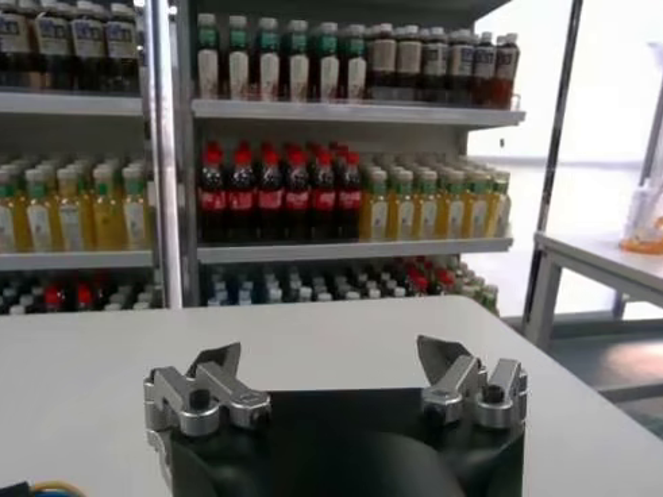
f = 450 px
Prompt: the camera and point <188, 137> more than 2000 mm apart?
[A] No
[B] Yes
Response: [A]

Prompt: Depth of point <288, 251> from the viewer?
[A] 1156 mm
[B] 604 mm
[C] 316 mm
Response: [A]

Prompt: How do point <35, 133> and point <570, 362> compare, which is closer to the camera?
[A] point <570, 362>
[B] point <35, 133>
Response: [B]

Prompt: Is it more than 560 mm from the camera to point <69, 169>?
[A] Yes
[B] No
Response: [A]

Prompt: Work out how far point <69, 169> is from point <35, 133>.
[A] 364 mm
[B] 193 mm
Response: [A]

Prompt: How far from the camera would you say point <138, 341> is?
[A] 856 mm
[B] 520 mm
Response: [B]

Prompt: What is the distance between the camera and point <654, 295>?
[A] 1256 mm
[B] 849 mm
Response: [B]

